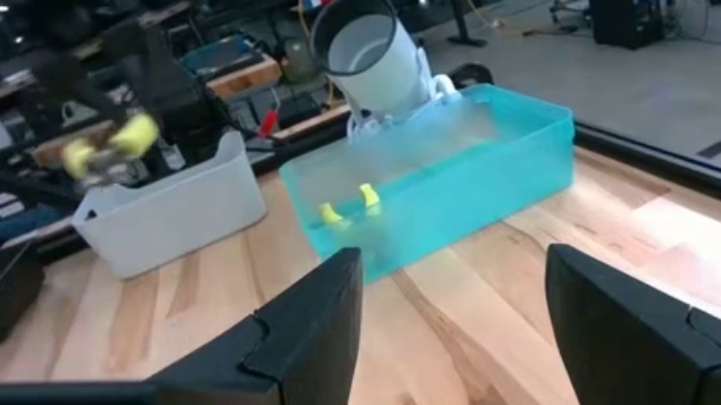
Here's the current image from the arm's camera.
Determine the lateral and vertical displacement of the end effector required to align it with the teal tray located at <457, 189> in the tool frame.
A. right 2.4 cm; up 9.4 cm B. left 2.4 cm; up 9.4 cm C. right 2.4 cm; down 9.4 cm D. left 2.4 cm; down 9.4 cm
C
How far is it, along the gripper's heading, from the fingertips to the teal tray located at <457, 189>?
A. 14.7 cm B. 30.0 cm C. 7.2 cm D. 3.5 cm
B
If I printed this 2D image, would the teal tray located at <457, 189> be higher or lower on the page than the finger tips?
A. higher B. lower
A
